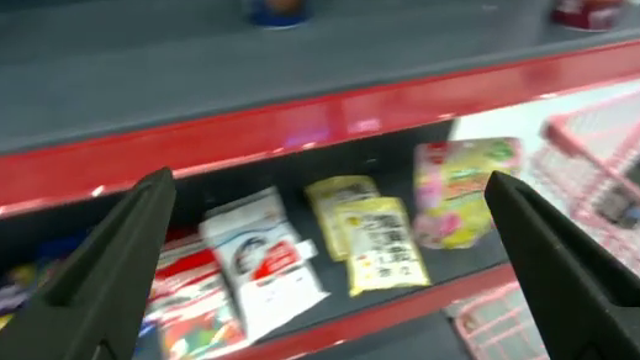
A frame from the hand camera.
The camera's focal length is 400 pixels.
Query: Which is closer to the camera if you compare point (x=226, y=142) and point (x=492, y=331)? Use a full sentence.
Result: Of point (x=226, y=142) and point (x=492, y=331), the camera is closer to point (x=226, y=142).
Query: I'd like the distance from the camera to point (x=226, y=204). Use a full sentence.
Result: The distance from the camera to point (x=226, y=204) is 0.774 meters.
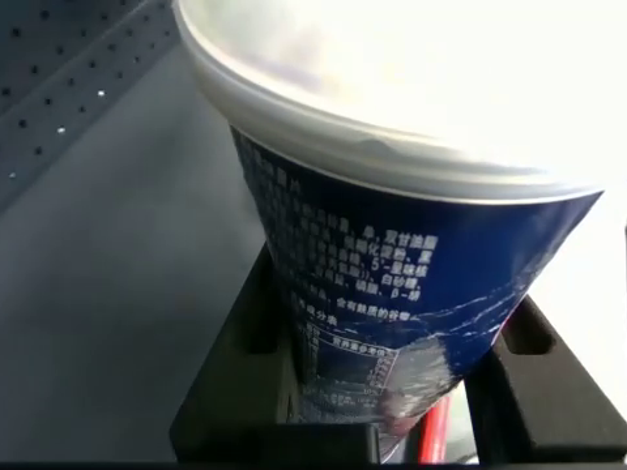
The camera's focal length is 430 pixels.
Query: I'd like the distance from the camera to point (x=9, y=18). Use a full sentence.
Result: The distance from the camera to point (x=9, y=18) is 0.268 meters.
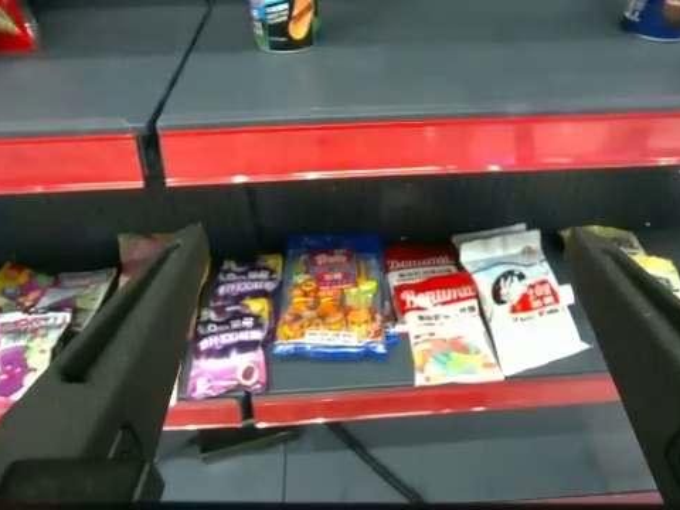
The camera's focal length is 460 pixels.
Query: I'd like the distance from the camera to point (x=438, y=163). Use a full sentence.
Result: The distance from the camera to point (x=438, y=163) is 0.353 meters.
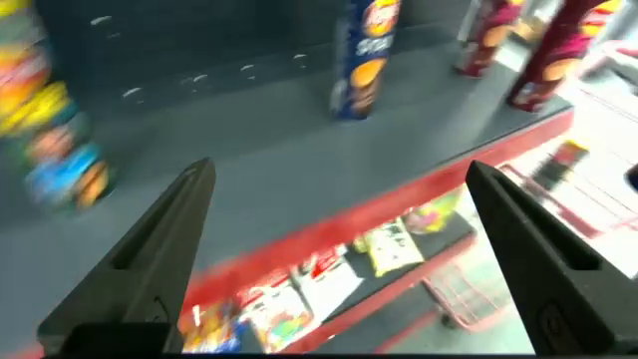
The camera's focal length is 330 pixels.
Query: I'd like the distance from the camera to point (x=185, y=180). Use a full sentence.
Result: The distance from the camera to point (x=185, y=180) is 0.111 meters.
